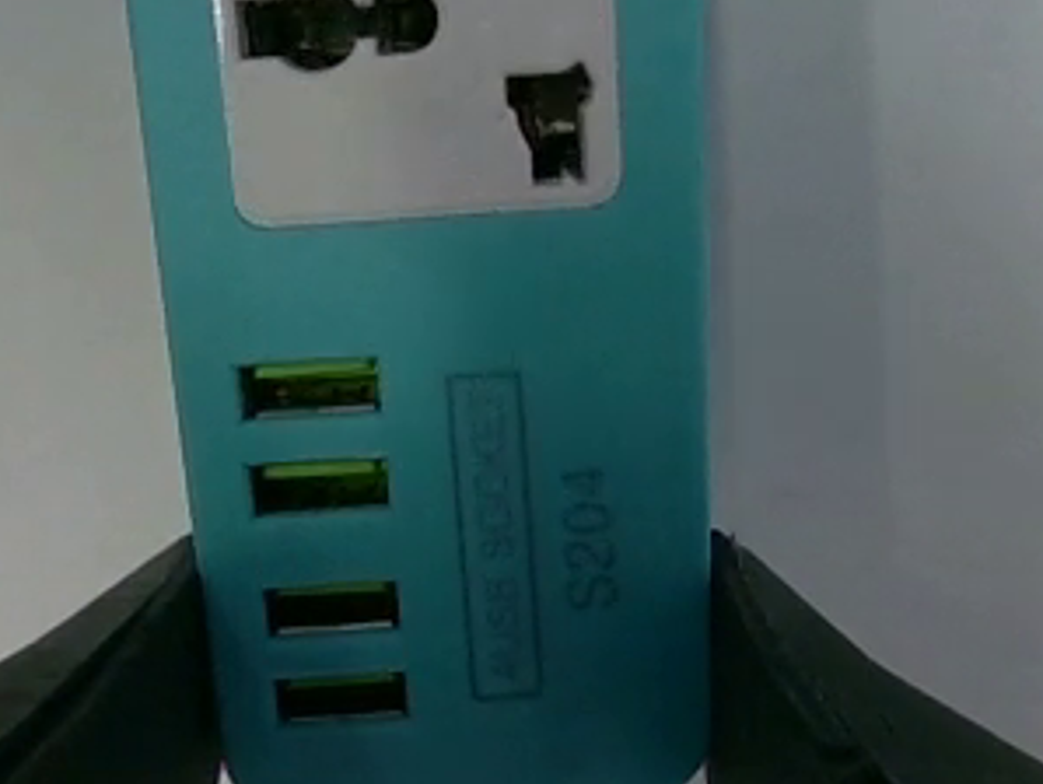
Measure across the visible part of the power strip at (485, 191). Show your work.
Real size ≈ 4.8 cm
Endpoints: (155, 199), (701, 186)
Apparent size = sqrt((701 - 155)^2 + (199 - 186)^2) = 546 px
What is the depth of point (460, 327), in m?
0.123
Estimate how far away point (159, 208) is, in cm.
12.1
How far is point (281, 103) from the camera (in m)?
0.117
